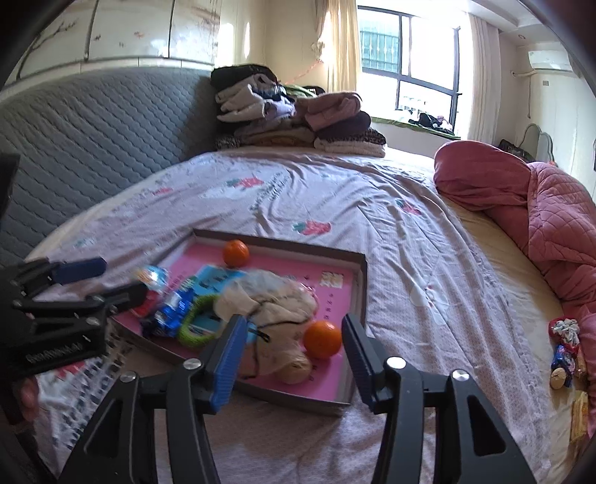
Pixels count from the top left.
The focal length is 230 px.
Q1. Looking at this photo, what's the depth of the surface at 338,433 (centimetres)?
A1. 15.4 centimetres.

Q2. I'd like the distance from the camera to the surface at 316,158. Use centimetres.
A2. 81.6 centimetres.

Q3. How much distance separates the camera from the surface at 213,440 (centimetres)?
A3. 14.3 centimetres.

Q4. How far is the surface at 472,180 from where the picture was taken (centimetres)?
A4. 54.2 centimetres.

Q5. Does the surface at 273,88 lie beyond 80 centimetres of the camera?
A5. Yes.

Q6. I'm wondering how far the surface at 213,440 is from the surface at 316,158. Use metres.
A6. 0.881 metres.

